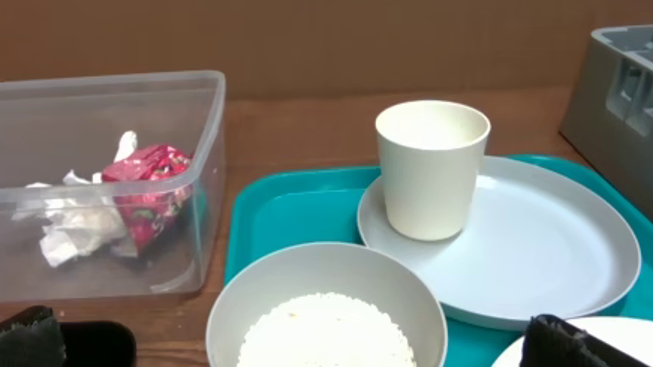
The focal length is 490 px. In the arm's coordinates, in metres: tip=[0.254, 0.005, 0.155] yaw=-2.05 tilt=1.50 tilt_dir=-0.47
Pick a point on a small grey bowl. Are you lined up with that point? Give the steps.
Small grey bowl: pixel (316, 267)
Going straight down, the gripper lands: below the image
Offset right in the image ≈ 0.010 m
Offset up in the image ≈ 0.162 m
Image right, in the arm's axes = (cos(yaw), sin(yaw)) = (cos(-2.05), sin(-2.05)) = (-0.461, -0.887)
Image up, in the arm's axes = (-sin(yaw), cos(yaw)) = (0.887, -0.461)
Move = offset right · image right + offset up · image up = 0.010 · (-0.461, -0.887) + 0.162 · (0.887, -0.461) = (0.139, -0.084) m
New position = tip + move = (0.254, 0.005) + (0.139, -0.084) = (0.393, -0.079) m
Distance to move = √(0.139² + (-0.084)²) = 0.162 m
Lined up (within 0.02 m)? 0.162 ≥ 0.02, so no
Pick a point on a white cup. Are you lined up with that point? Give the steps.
White cup: pixel (433, 131)
Going straight down, the gripper lands: below the image
Offset right in the image ≈ 0.100 m
Offset up in the image ≈ 0.257 m
Image right, in the arm's axes = (cos(yaw), sin(yaw)) = (cos(-2.05), sin(-2.05)) = (-0.461, -0.887)
Image up, in the arm's axes = (-sin(yaw), cos(yaw)) = (0.887, -0.461)
Move = offset right · image right + offset up · image up = 0.100 · (-0.461, -0.887) + 0.257 · (0.887, -0.461) = (0.182, -0.207) m
New position = tip + move = (0.254, 0.005) + (0.182, -0.207) = (0.436, -0.202) m
Distance to move = √(0.182² + (-0.207)²) = 0.276 m
Lined up (within 0.02 m)? 0.276 ≥ 0.02, so no
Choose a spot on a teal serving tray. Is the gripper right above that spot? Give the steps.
Teal serving tray: pixel (297, 205)
Going straight down, the gripper lands: below the image
Offset right in the image ≈ -0.003 m
Offset up in the image ≈ 0.272 m
Image right, in the arm's axes = (cos(yaw), sin(yaw)) = (cos(-2.05), sin(-2.05)) = (-0.461, -0.887)
Image up, in the arm's axes = (-sin(yaw), cos(yaw)) = (0.887, -0.461)
Move = offset right · image right + offset up · image up = -0.003 · (-0.461, -0.887) + 0.272 · (0.887, -0.461) = (0.243, -0.123) m
New position = tip + move = (0.254, 0.005) + (0.243, -0.123) = (0.497, -0.118) m
Distance to move = √(0.243² + (-0.123)²) = 0.272 m
Lined up (within 0.02 m)? 0.272 ≥ 0.02, so no
